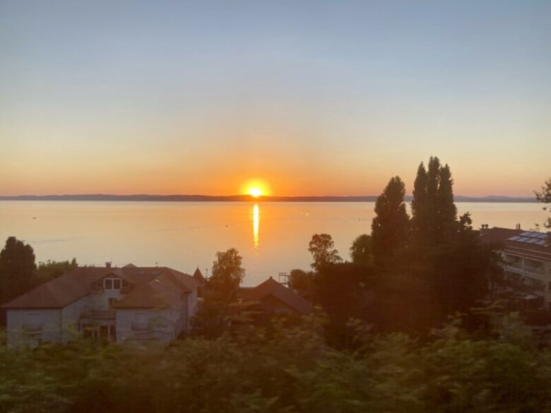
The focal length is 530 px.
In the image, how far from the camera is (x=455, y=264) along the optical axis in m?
11.0

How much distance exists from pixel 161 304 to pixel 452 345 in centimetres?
188

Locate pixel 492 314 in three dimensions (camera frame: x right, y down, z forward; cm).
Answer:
(148, 74, 362)

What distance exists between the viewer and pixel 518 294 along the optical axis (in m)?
7.79

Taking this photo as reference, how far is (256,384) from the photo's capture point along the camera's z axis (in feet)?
9.67

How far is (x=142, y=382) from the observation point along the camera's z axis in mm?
2871

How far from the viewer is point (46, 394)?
2.70 m

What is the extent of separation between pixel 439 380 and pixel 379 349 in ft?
1.34

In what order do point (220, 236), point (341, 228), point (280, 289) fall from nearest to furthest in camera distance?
point (280, 289) < point (220, 236) < point (341, 228)

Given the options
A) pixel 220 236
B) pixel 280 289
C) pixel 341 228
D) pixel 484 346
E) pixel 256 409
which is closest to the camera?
pixel 256 409

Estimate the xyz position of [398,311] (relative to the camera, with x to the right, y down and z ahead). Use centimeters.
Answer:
(255, 218, 1095)

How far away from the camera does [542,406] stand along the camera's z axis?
9.43 ft

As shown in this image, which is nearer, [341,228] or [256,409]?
[256,409]

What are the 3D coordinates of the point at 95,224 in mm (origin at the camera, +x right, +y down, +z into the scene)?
(-16373, 1602, 48000)

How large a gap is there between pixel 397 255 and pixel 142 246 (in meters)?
18.7

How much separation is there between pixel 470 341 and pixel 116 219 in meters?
56.7

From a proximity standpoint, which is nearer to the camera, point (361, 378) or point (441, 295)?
point (361, 378)

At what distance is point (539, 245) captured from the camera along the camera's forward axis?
19188 millimetres

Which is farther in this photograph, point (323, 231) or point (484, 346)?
point (323, 231)

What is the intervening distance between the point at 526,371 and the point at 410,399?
0.80 m

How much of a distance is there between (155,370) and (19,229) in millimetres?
29909

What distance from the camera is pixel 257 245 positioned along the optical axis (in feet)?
118

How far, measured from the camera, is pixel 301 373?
292 centimetres
